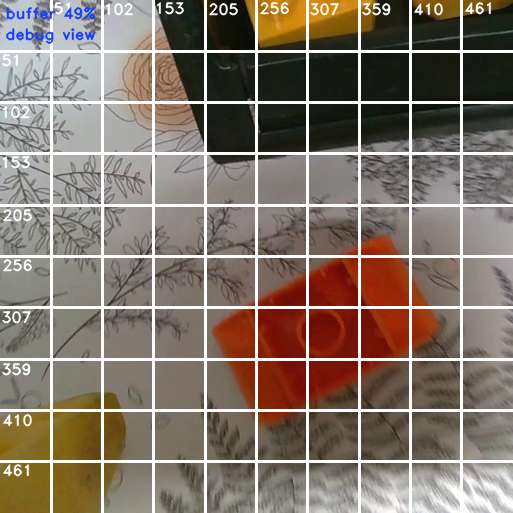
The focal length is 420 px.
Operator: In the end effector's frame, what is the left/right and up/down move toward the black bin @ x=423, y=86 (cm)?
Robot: right by 2.4 cm and up by 6.5 cm
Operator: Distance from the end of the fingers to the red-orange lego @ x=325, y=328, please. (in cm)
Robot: 2.6 cm
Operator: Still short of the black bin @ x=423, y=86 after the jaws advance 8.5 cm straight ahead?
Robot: no
